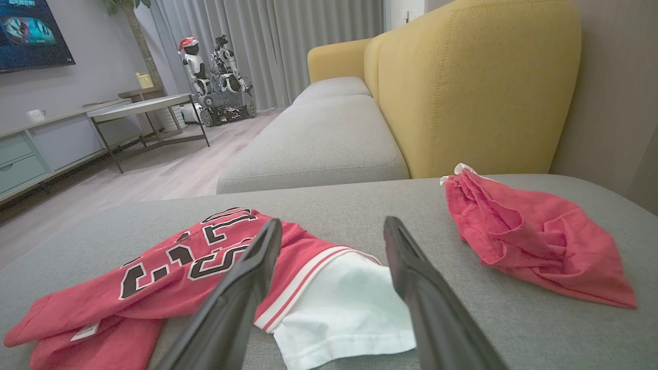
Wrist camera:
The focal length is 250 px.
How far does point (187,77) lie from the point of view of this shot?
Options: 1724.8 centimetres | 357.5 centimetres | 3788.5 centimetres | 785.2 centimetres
357.5 centimetres
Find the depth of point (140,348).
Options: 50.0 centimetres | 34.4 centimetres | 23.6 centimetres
23.6 centimetres
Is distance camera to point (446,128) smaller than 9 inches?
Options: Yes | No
No
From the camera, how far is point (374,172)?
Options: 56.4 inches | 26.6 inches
26.6 inches
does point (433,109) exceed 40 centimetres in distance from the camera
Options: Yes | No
Yes
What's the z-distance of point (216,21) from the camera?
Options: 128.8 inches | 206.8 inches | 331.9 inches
128.8 inches
